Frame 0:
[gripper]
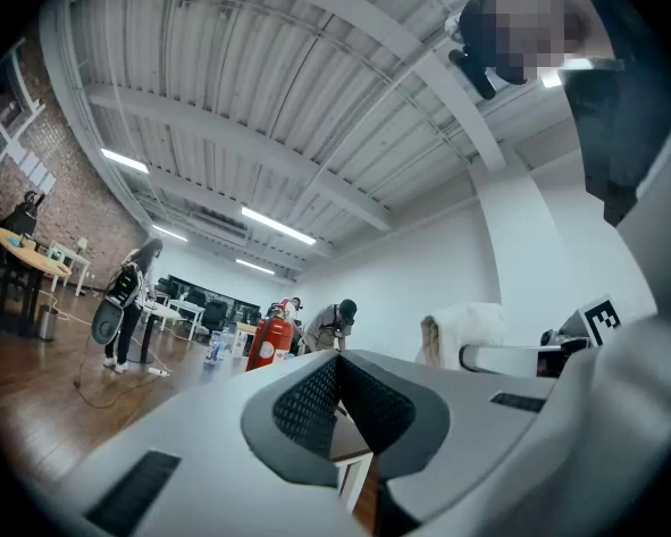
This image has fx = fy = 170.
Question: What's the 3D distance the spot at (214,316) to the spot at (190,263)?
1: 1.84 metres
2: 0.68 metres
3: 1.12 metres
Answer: 1

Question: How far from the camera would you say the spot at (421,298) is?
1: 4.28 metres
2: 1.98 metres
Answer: 2

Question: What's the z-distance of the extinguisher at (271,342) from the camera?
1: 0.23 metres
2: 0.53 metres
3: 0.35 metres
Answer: 2

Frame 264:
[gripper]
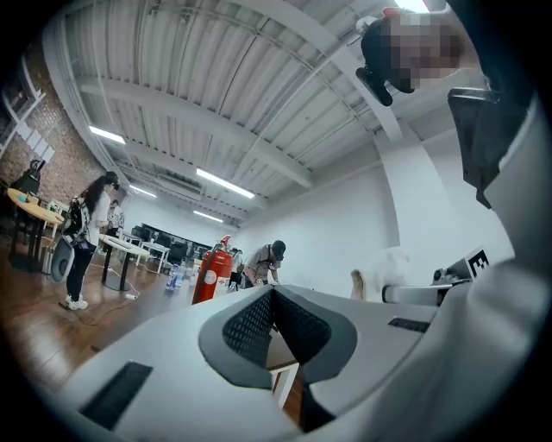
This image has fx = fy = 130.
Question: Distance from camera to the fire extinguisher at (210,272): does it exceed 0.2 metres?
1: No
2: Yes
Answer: 2

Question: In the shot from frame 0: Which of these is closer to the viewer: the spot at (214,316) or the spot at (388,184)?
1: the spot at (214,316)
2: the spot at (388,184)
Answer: 2

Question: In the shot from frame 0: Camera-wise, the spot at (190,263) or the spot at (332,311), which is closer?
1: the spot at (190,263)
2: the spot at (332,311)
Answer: 2

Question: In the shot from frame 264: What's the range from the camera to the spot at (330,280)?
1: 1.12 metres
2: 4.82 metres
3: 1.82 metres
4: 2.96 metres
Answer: 3

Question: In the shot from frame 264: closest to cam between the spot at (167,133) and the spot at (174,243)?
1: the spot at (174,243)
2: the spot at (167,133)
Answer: 2

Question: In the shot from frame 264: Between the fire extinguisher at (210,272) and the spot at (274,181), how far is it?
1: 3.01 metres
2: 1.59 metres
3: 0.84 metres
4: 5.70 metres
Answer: 1

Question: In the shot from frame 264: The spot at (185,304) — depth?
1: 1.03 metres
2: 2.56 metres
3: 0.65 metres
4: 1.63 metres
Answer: 3

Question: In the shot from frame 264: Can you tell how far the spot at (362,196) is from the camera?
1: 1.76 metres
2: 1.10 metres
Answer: 1

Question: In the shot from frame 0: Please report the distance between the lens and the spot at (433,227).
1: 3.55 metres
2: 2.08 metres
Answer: 2

